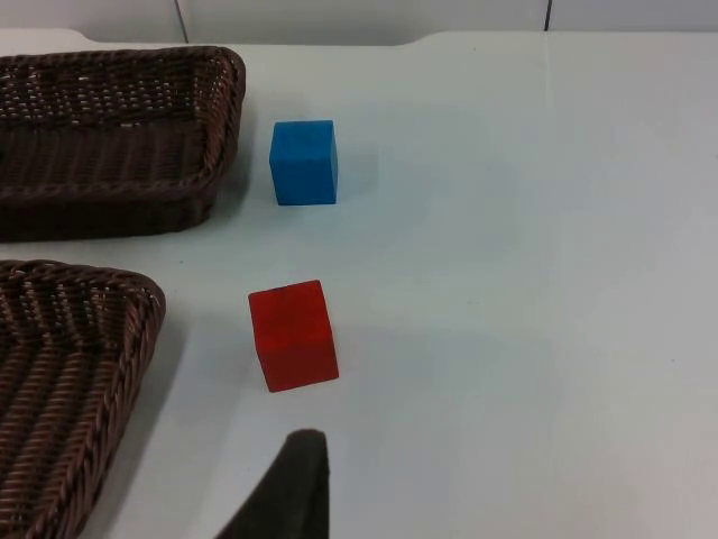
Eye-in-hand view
The distance from the camera to the point at x=196, y=246 is 54.8 cm.
The point at x=615, y=481 and the point at x=187, y=350 are 28.9 cm apart.
Comparing how far the point at x=615, y=481 and the point at x=219, y=56 are from the camera, the nearer is the point at x=615, y=481.
From where the picture was taken, the point at x=388, y=477 is about 41.1 cm away.
Weighing the point at x=583, y=449 against the point at x=288, y=186 for camera distance, the nearer is the point at x=583, y=449.
